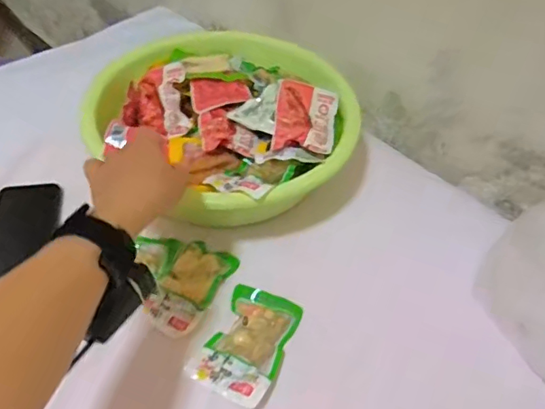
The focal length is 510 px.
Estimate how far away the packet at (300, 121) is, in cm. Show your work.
Opposite edges: (284, 79), (275, 151)
True size ≈ 9.2 cm
Size in pixels = √((284 − 275)² + (151 − 79)²) = 73 px
Distance from the camera = focal length × true size ÷ size in pixels = 510 × 9.2 ÷ 73 = 64.3 cm
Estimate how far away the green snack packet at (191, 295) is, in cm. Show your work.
Opposite edges: (225, 252), (165, 334)
True size ≈ 11.3 cm
Size in pixels = √((225 − 165)² + (334 − 252)²) = 102 px
Distance from the camera = focal length × true size ÷ size in pixels = 510 × 11.3 ÷ 102 = 56.5 cm
